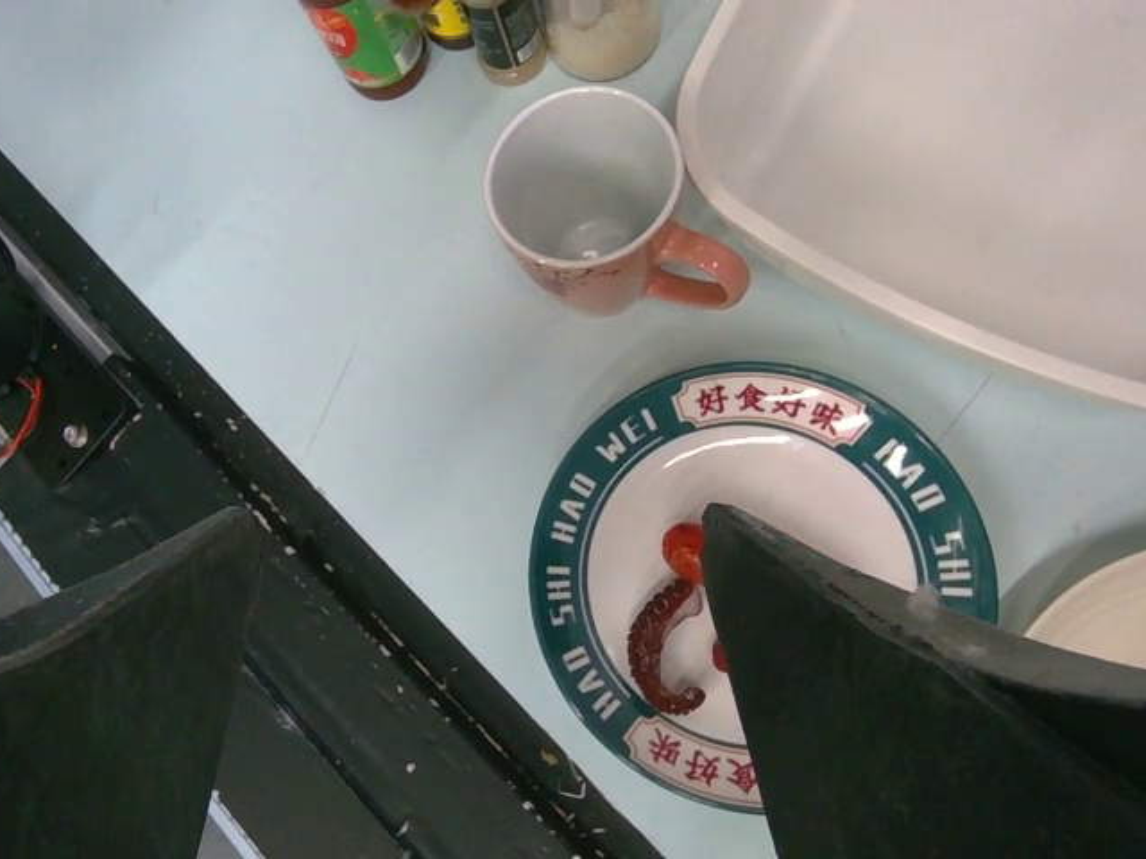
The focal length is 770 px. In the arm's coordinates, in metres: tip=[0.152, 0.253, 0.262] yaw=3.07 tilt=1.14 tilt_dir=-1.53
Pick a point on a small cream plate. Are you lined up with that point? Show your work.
Small cream plate: at (1130, 618)
Going straight down, the gripper lands at: (604, 580)
Error right in the image ≈ 0.213 m
Error up in the image ≈ -0.020 m
Image right, in the arm's axes = (cos(yaw), sin(yaw)) = (cos(3.07), sin(3.07)) = (-0.997, 0.072)
Image up, in the arm's axes = (-sin(yaw), cos(yaw)) = (-0.072, -0.997)
Move = error right × image right + error up × image up = 0.213 × (-0.997, 0.072) + (-0.020) × (-0.072, -0.997) = (-0.211, 0.035) m
Target = tip + move = (0.152, 0.253) + (-0.211, 0.035) = (-0.059, 0.288) m
Distance to move = √((-0.211)² + 0.035²) = 0.214 m
Lined up (within 0.02 m)? 0.214 ≥ 0.02, so no
